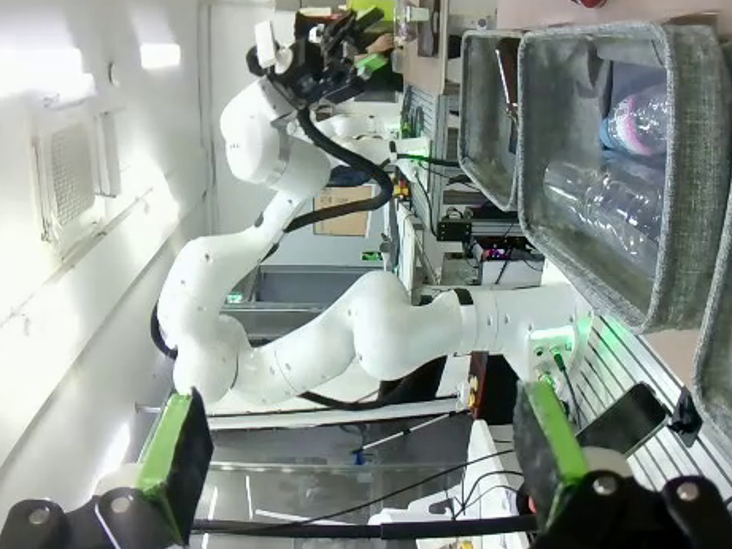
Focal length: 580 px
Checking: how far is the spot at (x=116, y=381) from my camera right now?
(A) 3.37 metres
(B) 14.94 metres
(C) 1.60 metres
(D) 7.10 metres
A
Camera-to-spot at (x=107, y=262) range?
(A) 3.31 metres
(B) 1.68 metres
A
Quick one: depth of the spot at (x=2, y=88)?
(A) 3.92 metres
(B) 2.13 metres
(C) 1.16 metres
B
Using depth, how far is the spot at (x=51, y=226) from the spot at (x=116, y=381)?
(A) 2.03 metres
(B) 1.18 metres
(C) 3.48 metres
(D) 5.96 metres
B
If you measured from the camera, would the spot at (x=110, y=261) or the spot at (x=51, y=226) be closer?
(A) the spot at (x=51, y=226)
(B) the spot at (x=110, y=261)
A
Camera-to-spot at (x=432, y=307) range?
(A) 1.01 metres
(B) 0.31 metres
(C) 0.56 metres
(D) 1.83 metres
A
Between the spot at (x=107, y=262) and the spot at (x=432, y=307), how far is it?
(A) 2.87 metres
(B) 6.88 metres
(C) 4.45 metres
A
